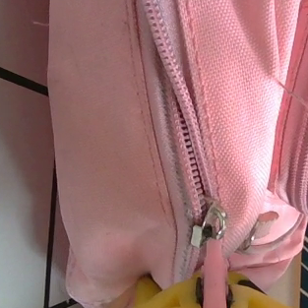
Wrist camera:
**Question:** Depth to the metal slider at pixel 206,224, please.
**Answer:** About 3.9 inches from the camera.

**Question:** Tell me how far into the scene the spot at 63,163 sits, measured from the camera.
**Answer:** 4.9 inches or so.

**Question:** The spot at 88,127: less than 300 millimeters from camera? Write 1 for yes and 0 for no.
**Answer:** 1

